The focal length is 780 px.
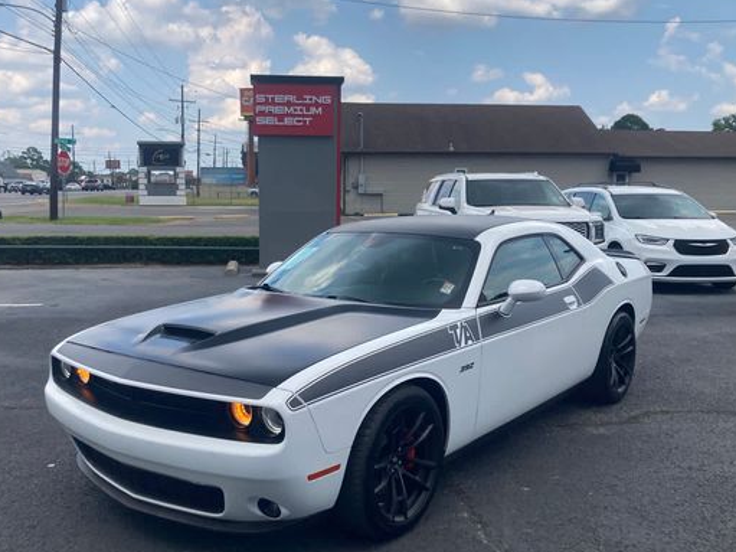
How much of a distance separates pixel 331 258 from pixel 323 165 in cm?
967

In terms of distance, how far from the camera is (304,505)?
330 cm

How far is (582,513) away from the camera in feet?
13.5

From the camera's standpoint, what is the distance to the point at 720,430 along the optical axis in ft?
18.3

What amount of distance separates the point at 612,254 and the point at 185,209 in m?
42.3

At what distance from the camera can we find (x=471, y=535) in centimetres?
386

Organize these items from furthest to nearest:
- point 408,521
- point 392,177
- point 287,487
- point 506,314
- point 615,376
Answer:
1. point 392,177
2. point 615,376
3. point 506,314
4. point 408,521
5. point 287,487

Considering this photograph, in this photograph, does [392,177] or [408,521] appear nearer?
[408,521]

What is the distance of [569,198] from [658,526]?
1084 cm

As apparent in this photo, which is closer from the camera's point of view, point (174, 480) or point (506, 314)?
point (174, 480)

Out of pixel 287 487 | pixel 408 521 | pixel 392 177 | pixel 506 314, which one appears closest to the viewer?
pixel 287 487

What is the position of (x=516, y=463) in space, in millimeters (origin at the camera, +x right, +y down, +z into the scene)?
(925, 1168, 4843)

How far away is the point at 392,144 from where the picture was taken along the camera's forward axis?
39776mm

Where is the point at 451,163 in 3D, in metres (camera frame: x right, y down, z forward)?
(4.32, -5.81, 40.30)

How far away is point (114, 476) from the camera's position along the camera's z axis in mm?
3746

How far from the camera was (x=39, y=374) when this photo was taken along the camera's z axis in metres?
7.03

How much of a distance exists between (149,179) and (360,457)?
176 ft

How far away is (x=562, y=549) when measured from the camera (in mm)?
3716

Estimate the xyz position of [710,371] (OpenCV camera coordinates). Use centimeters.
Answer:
(321, 89, 733)

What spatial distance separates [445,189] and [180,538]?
10.4 m

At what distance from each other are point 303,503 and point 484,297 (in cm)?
179

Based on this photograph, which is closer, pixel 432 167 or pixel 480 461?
pixel 480 461

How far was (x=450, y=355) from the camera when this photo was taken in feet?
13.3
